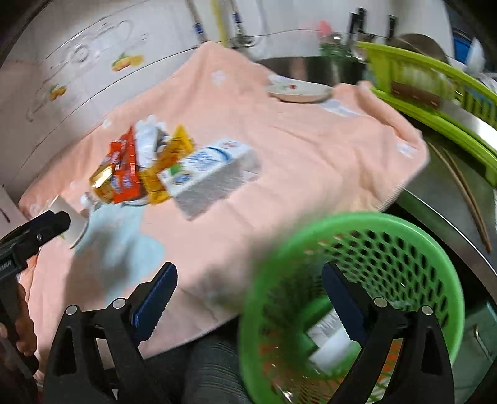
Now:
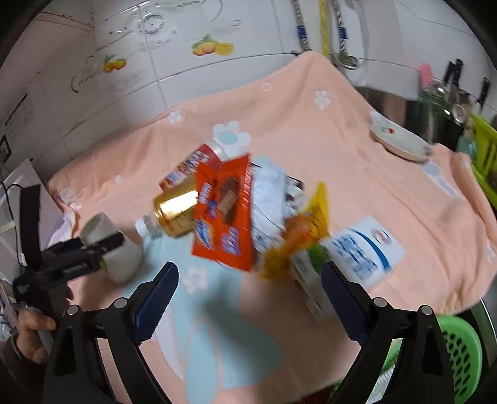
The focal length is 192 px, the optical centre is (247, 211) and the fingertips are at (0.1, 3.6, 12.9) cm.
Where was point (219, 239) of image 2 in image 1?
[122, 182]
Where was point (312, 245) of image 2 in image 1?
[174, 164]
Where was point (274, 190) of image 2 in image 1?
[149, 139]
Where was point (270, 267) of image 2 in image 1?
[154, 189]
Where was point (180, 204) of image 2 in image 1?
[105, 174]
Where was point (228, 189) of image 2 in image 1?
[125, 150]
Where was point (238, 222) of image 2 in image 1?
[129, 165]
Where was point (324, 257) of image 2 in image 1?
[178, 167]
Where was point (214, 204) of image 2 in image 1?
[120, 162]
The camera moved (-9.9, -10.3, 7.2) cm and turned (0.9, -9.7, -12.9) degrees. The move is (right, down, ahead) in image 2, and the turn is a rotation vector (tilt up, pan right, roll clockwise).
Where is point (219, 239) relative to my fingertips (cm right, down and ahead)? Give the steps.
In image 1: (122, 182)
Lens distortion: too large to triangulate
Estimated depth ≈ 19.0 cm
Right of the camera = (x - centre x) · depth / focal length = (219 - 247) · 19.0 / 192 = -2.8 cm
Down from the camera = (y - centre y) · depth / focal length = (239 - 211) · 19.0 / 192 = 2.8 cm
From the fingertips = (right, down, depth) - fingertips = (-2.8, 2.8, 19.0) - (0.1, 3.6, 12.9) = (-2.9, -0.8, 6.1) cm
Would the fingertips close on that exact spot? no
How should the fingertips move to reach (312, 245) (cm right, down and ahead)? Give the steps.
In image 1: (174, 164)
Lens distortion: too large to triangulate
Estimated depth ≈ 16.7 cm
Right of the camera ≈ 6.0 cm
Down from the camera ≈ 3.1 cm
From the fingertips = (right, down, depth) - fingertips = (6.0, 3.1, 16.7) - (0.1, 3.6, 12.9) = (5.9, -0.5, 3.8) cm
Would the fingertips close on that exact spot? no
